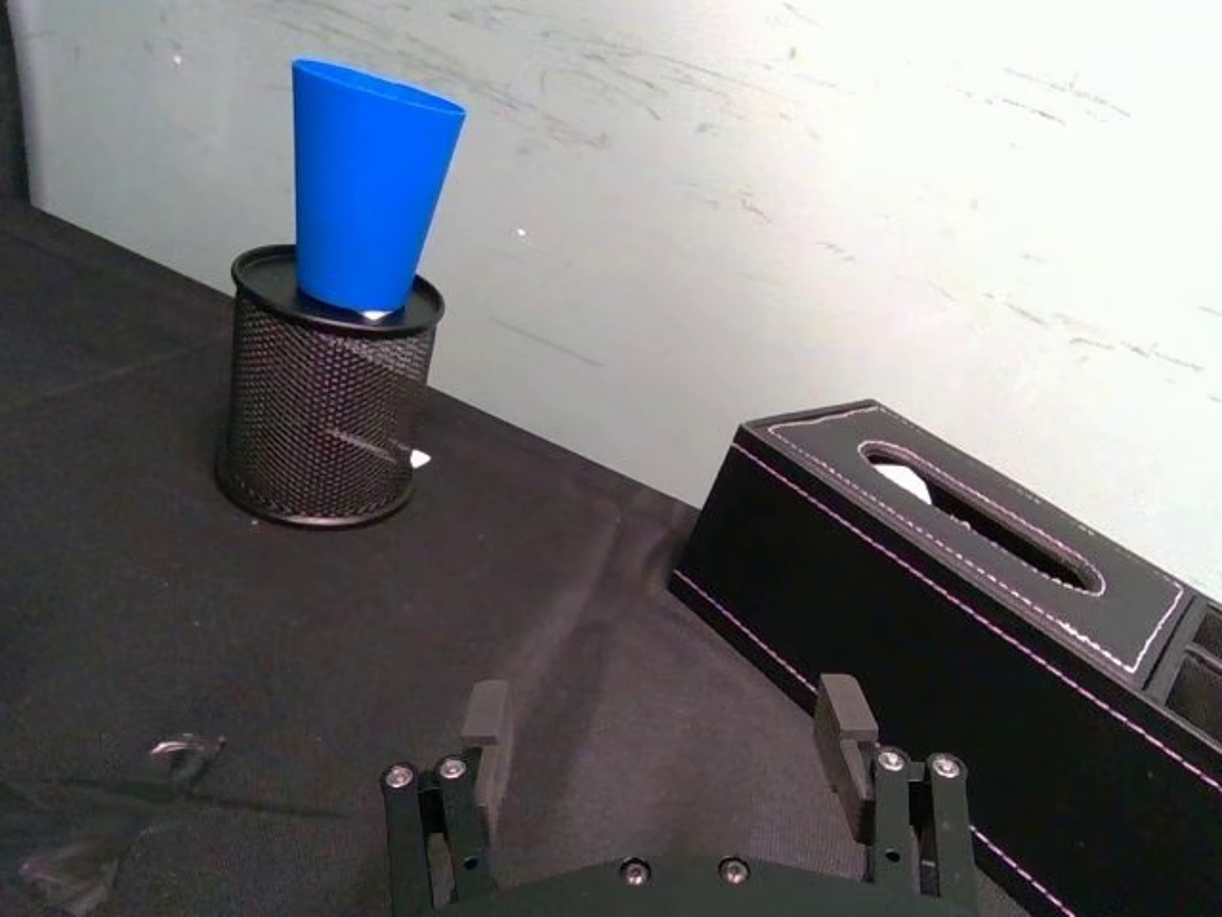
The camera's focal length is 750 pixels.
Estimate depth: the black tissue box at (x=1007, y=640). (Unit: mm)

Around 262 mm

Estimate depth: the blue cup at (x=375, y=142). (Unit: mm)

Around 258 mm

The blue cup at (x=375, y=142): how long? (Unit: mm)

Around 92 mm

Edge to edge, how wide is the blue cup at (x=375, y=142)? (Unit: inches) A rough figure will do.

Around 2 in

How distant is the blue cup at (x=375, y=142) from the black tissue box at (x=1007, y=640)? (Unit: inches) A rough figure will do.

Around 11 in

